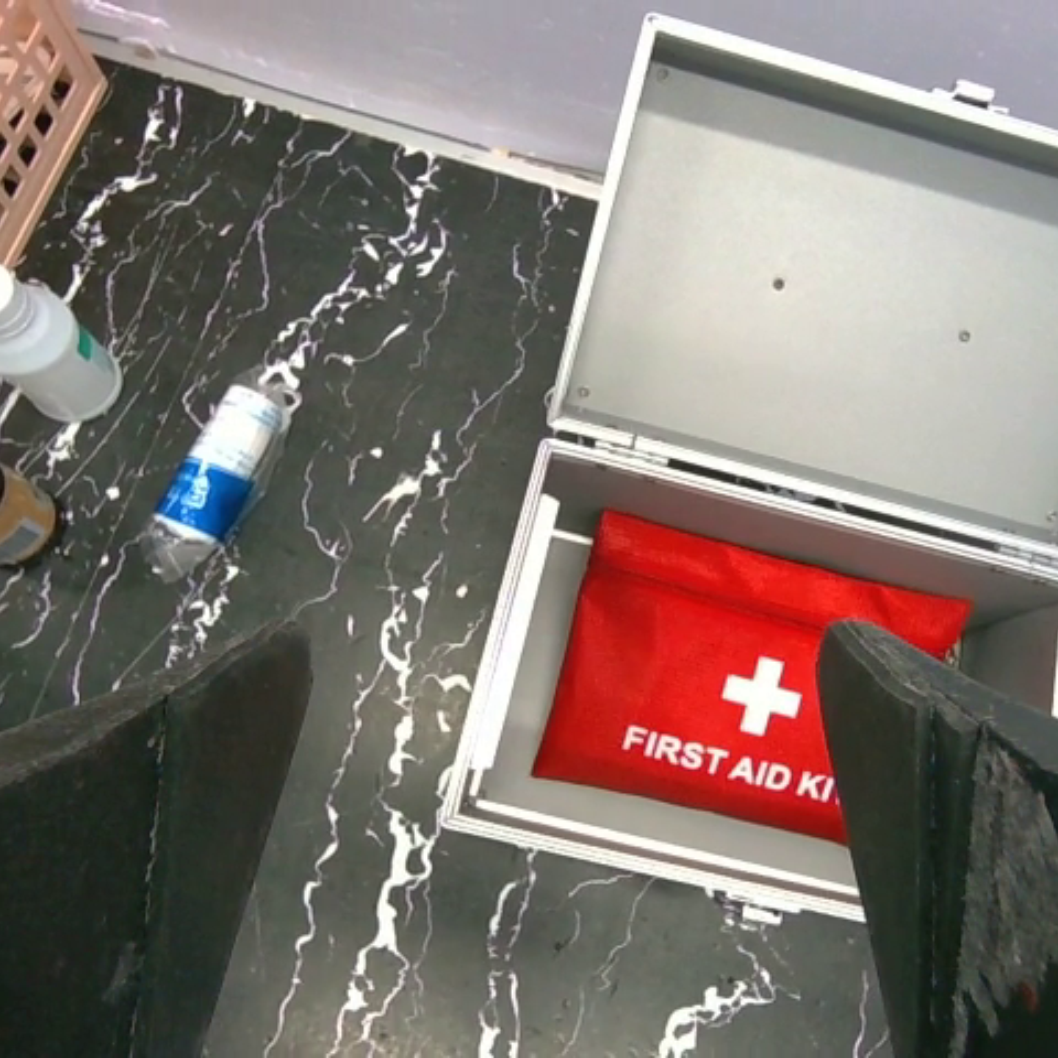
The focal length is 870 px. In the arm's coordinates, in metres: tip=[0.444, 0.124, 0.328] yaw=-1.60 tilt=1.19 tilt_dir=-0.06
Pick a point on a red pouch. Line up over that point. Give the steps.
Red pouch: pixel (684, 699)
Going straight down, the gripper lands at: (528, 756)
Error right in the image ≈ 0.072 m
Error up in the image ≈ 0.024 m
Image right, in the arm's axes = (cos(yaw), sin(yaw)) = (cos(-1.60), sin(-1.60)) = (-0.029, -1.000)
Image up, in the arm's axes = (-sin(yaw), cos(yaw)) = (1.000, -0.029)
Move = error right × image right + error up × image up = 0.072 × (-0.029, -1.000) + 0.024 × (1.000, -0.029) = (0.022, -0.073) m
New position = tip + move = (0.444, 0.124) + (0.022, -0.073) = (0.466, 0.051) m
Length of the move = √(0.022² + (-0.073)²) = 0.076 m
Lined up before the move (within 0.02 m)? 0.076 ≥ 0.02, so no
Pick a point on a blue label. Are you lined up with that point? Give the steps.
Blue label: pixel (203, 501)
Going straight down, the gripper lands at: (528, 756)
Error right in the image ≈ -0.165 m
Error up in the image ≈ 0.120 m
Image right, in the arm's axes = (cos(yaw), sin(yaw)) = (cos(-1.60), sin(-1.60)) = (-0.029, -1.000)
Image up, in the arm's axes = (-sin(yaw), cos(yaw)) = (1.000, -0.029)
Move = error right × image right + error up × image up = -0.165 × (-0.029, -1.000) + 0.120 × (1.000, -0.029) = (0.125, 0.162) m
New position = tip + move = (0.444, 0.124) + (0.125, 0.162) = (0.569, 0.286) m
Length of the move = √(0.125² + 0.162²) = 0.205 m
Lined up (within 0.02 m)? 0.205 ≥ 0.02, so no
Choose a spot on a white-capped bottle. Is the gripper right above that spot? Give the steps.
White-capped bottle: pixel (27, 336)
Going straight down, the gripper lands at: (528, 756)
Error right in the image ≈ -0.232 m
Error up in the image ≈ 0.178 m
Image right, in the arm's axes = (cos(yaw), sin(yaw)) = (cos(-1.60), sin(-1.60)) = (-0.029, -1.000)
Image up, in the arm's axes = (-sin(yaw), cos(yaw)) = (1.000, -0.029)
Move = error right × image right + error up × image up = -0.232 × (-0.029, -1.000) + 0.178 × (1.000, -0.029) = (0.185, 0.227) m
New position = tip + move = (0.444, 0.124) + (0.185, 0.227) = (0.629, 0.351) m
Length of the move = √(0.185² + 0.227²) = 0.293 m
Lined up (within 0.02 m)? 0.293 ≥ 0.02, so no
